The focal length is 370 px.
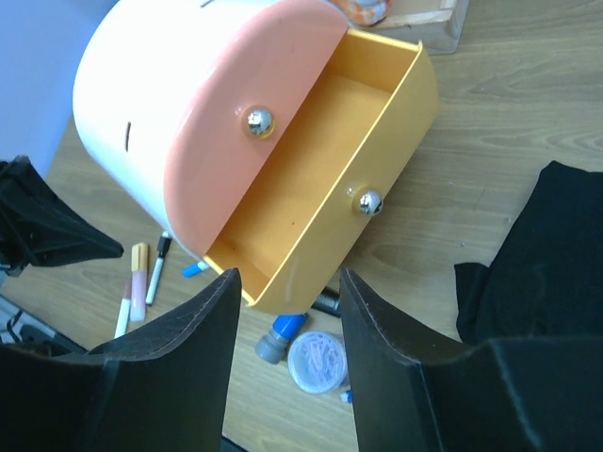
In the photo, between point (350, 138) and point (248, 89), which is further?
point (350, 138)

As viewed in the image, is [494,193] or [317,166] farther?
[494,193]

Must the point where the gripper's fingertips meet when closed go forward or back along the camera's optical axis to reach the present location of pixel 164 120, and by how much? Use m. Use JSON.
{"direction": "forward", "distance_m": 0.095}

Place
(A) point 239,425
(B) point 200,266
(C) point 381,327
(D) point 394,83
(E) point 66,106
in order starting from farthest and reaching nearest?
1. (E) point 66,106
2. (B) point 200,266
3. (A) point 239,425
4. (D) point 394,83
5. (C) point 381,327

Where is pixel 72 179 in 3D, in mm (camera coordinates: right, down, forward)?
(-463, -97, 730)

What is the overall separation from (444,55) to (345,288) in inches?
16.24

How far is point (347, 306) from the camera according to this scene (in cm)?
12.2

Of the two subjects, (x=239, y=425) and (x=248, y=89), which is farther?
(x=239, y=425)

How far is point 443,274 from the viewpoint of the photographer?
0.374 metres

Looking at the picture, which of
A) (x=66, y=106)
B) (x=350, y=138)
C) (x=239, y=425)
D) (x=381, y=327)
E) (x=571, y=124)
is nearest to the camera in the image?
(x=381, y=327)

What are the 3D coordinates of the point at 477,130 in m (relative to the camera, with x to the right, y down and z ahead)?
(0.187, -0.105, 0.396)

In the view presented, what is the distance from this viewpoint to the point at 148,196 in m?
0.274

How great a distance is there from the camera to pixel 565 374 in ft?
0.104

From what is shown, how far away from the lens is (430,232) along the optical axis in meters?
0.391

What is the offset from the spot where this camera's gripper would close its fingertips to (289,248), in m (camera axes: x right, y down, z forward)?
(-0.006, -0.002, 0.174)

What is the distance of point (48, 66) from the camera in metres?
0.782

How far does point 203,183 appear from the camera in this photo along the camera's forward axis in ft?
0.861

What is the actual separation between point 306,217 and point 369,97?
120mm

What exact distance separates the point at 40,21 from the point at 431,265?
0.902 metres

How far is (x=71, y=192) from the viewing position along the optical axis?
720 mm

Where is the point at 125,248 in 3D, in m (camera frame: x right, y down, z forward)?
(-0.292, 0.033, 0.603)

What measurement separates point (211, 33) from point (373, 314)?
0.216 metres

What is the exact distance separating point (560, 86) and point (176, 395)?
1.467 feet

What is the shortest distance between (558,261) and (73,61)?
97.9cm

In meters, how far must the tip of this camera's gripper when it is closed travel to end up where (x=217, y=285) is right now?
0.034

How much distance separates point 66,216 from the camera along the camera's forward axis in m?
0.367

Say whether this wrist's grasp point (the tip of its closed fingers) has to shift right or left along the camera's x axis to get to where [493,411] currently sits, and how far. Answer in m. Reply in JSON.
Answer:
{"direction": "right", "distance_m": 0.024}
